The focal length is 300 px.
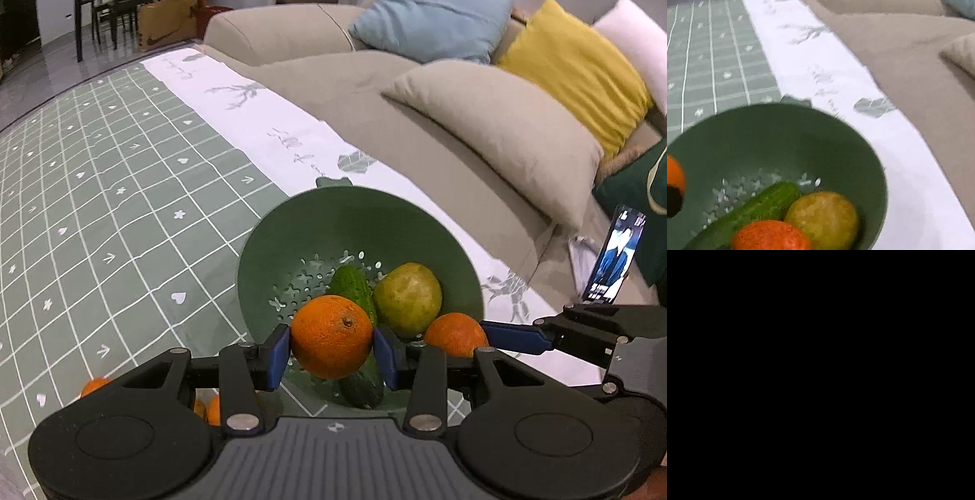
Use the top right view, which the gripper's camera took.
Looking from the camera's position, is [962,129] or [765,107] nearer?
[765,107]

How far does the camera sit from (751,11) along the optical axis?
0.744 metres

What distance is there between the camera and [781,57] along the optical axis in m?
0.541

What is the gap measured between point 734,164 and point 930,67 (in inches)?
15.63

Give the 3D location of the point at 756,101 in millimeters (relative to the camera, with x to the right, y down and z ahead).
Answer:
(-92, -35, 435)

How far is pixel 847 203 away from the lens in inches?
9.34

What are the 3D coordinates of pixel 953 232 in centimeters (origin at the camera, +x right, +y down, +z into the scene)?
(14.1, 10.3, 28.2)

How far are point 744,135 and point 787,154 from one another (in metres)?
0.049

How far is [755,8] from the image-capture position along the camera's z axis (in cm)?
76.8

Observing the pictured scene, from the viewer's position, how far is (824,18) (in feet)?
2.357

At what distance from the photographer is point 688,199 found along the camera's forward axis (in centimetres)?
26.4

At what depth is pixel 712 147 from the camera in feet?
0.939

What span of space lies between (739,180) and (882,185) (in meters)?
0.160

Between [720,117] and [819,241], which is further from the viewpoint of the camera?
[720,117]

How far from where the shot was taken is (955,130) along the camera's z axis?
0.404 meters

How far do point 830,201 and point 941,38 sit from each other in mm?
542

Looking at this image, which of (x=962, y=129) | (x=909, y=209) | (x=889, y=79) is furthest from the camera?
(x=889, y=79)

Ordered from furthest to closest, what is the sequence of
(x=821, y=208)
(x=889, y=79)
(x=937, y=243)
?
(x=889, y=79), (x=937, y=243), (x=821, y=208)

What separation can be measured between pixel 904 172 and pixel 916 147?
4.6 centimetres

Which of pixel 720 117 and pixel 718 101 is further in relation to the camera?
pixel 718 101

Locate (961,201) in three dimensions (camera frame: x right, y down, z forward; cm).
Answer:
(16.4, 7.9, 31.6)

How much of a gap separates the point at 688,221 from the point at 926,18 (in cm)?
75.2

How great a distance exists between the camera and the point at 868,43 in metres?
0.601
